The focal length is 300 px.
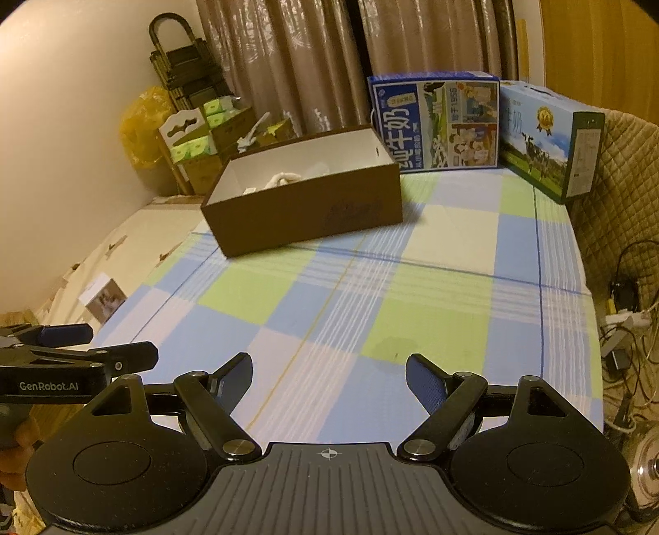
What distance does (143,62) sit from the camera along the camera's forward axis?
4.195ft

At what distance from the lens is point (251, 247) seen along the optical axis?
550mm

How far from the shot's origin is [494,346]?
0.326 meters

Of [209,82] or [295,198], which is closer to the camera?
[295,198]

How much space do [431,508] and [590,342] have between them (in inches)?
15.89

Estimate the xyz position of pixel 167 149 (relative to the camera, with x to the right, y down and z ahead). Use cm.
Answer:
(-88.4, -73.7, 139.8)

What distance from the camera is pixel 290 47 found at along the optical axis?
1422mm

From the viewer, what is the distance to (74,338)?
0.198 m

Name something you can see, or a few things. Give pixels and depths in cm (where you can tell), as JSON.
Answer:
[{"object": "checked tablecloth", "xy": [371, 296], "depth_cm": 42.7}, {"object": "brown open box", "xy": [305, 214], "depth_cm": 50.9}, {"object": "white cloth", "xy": [284, 179]}]

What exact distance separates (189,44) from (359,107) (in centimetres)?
135.0

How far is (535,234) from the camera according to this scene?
44.1 cm

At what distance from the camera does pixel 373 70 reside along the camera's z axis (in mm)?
1343

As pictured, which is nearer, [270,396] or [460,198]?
[270,396]

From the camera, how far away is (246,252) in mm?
558

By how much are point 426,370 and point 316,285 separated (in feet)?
1.193

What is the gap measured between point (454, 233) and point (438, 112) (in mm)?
277

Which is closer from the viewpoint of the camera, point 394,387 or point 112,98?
point 394,387

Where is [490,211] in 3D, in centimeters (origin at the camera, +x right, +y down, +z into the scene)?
(30.2, -13.7, 50.9)
